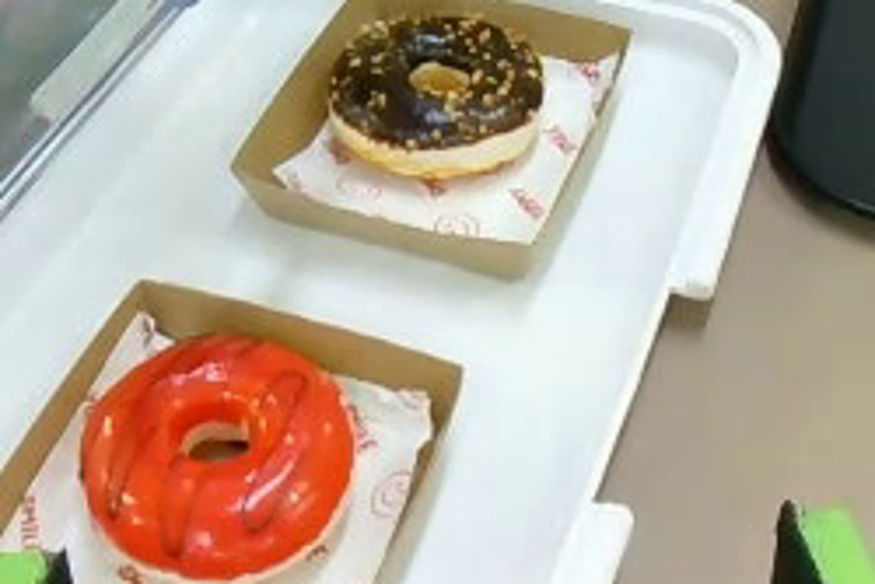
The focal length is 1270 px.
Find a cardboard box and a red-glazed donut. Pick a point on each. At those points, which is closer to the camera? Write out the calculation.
Cardboard box: pixel (295, 117), depth ≈ 54.6 cm
Red-glazed donut: pixel (215, 449), depth ≈ 43.5 cm
Compare the depths: 43.5 < 54.6
Closer to the camera: red-glazed donut
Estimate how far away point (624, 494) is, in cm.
43.1
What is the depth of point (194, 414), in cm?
42.9
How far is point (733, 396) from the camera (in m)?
0.454
